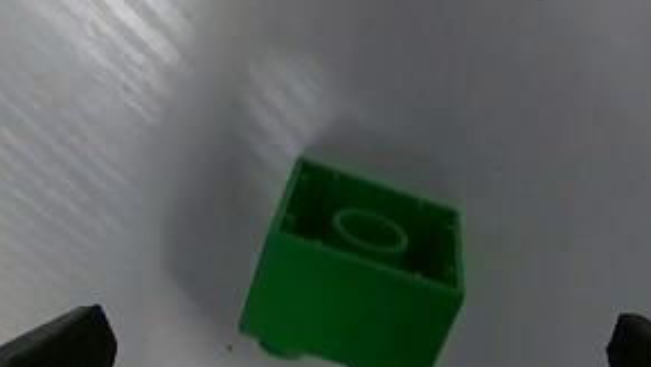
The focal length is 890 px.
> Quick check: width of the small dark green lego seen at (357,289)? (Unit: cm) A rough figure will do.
approx. 3 cm
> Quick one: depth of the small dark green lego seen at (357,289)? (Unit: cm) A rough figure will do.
approx. 13 cm
